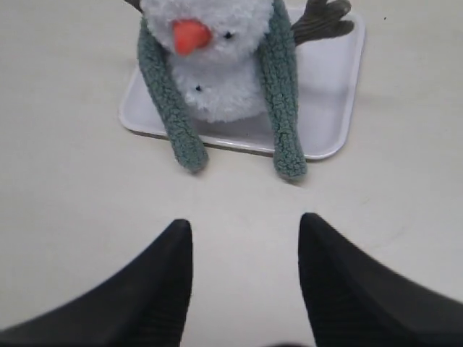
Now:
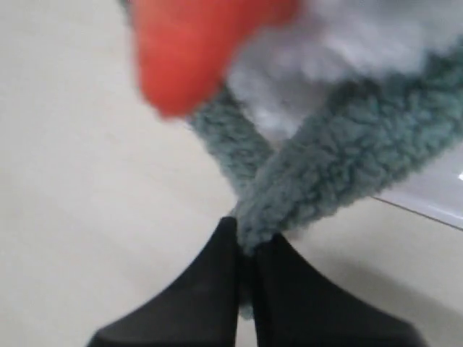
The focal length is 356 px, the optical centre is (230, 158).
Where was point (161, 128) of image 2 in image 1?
[118, 135]
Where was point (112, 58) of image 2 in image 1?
[80, 100]
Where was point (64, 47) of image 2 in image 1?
[39, 95]
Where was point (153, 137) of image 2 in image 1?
[112, 141]
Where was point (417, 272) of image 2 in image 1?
[255, 178]
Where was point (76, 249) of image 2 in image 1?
[54, 217]
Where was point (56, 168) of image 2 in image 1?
[33, 170]
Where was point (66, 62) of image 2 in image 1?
[41, 104]
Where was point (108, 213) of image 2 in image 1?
[81, 189]
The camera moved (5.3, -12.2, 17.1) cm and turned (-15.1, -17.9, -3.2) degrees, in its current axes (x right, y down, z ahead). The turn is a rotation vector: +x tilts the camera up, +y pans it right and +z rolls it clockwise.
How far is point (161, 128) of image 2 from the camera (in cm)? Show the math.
Match in image 1: (118, 135)
Lens distortion: small
Without the rotation = (118, 135) rotated by (15.1, 17.9, 3.2) degrees = (235, 36)
Disparity in y = 36 − 128 = -92 px
Pixels from centre = 36 − 158 = -122 px
Depth = (focal length × move down − pixels from centre × move ahead) ÷ disparity = (356 × (-12.2) − (-122) × 17.1) ÷ (-92) = (-4343.2 − (-2086.2)) ÷ (-92) = -2257 ÷ (-92) = 24.5 cm
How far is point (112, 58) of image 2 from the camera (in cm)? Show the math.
Match in image 1: (80, 100)
Lens distortion: small
Without the rotation = (80, 100) rotated by (15.1, 17.9, 3.2) degrees = (199, 0)
Disparity in x = 199 − 112 = 87 px
Pixels from centre = 199 − 230 = -31 px
Depth = (focal length × move right − pixels from centre × move ahead) ÷ disparity = (356 × 5.3 − (-31) × 17.1) ÷ 87 = (1886.8 − (-530.1)) ÷ 87 = 2416.9 ÷ 87 = 27.8 cm
